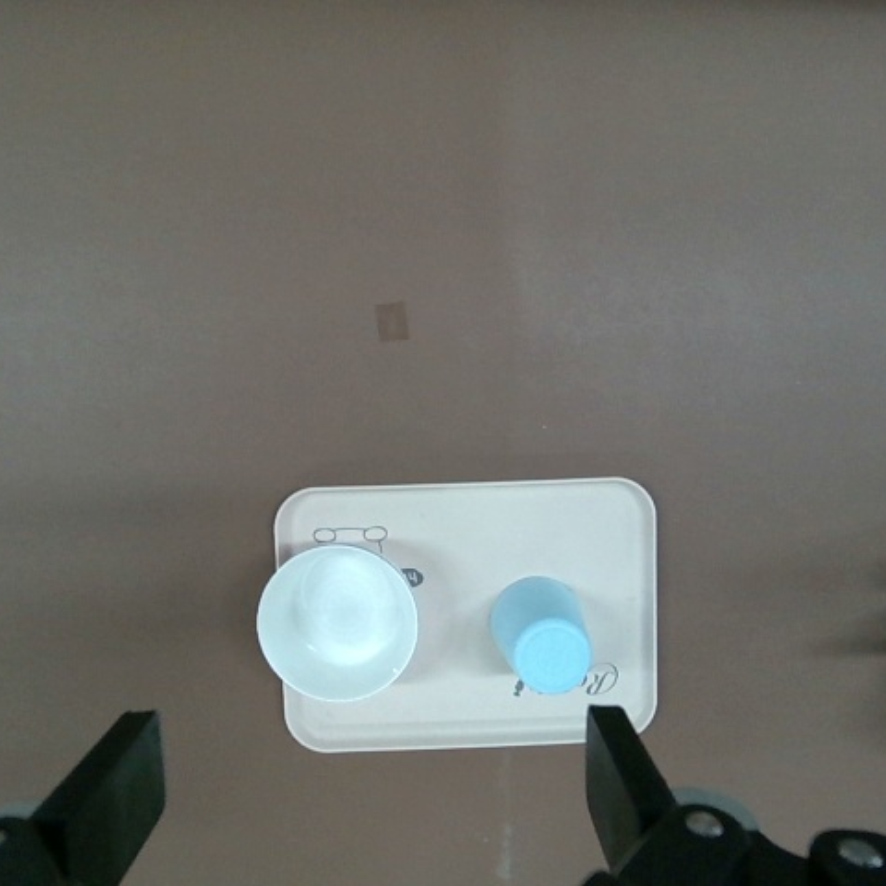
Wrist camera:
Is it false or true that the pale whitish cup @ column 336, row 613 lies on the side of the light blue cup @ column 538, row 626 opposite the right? true
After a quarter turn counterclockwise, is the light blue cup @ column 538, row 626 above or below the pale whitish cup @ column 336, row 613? above
